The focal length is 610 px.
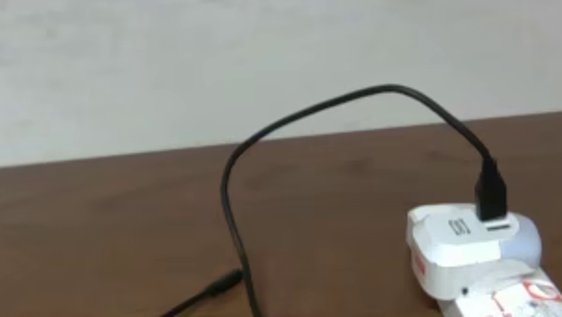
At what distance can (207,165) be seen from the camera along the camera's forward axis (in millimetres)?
589

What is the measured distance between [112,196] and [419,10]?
0.335 metres

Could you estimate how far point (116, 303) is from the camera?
1.316ft

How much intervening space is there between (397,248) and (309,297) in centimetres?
8.1

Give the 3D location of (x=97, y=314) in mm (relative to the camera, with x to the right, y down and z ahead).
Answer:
(-122, 103, 392)

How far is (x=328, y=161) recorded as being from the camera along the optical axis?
576 mm

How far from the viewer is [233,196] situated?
0.525 meters

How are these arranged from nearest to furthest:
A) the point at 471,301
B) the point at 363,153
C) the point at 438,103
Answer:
the point at 471,301
the point at 363,153
the point at 438,103

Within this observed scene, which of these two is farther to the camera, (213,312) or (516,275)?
(213,312)

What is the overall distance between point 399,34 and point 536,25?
13.6 cm

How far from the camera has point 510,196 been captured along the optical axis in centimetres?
48.6

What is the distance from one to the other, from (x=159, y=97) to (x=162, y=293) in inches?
9.93

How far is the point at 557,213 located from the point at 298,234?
0.651 feet

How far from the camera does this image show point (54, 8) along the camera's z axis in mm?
564

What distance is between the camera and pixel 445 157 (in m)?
0.564

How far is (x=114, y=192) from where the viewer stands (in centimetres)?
55.0

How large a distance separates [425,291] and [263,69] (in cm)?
31.1

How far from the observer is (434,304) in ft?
1.228

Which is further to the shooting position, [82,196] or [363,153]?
[363,153]

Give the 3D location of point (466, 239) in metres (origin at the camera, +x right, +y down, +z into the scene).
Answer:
(0.106, 0.047, 0.342)

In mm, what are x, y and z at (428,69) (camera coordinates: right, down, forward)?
(147, -86, 615)

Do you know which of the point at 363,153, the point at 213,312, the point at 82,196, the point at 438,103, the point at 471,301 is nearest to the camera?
the point at 471,301

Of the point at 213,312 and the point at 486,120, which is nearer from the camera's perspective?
the point at 213,312
